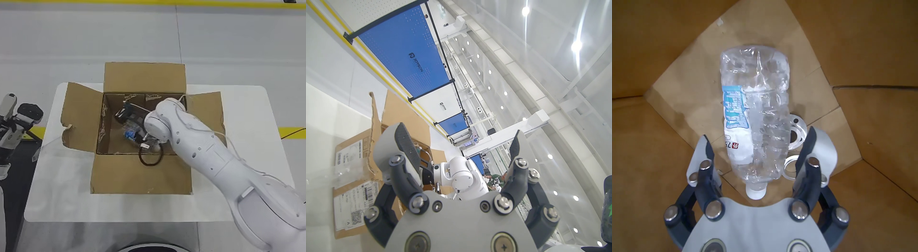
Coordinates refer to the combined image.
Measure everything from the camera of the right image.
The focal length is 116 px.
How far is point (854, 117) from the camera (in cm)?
15.4
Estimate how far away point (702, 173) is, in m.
0.075
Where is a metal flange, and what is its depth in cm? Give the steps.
Position in the image: (797, 131)
Edges: (797, 147), (798, 116)
Span in pixels = √((798 - 797)² + (147 - 116)²) = 31 px
True span ≈ 4.8 cm
Depth = focal length · true span / span in pixels = 116 · 4.8 / 31 = 18.0 cm
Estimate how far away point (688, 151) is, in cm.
17.8
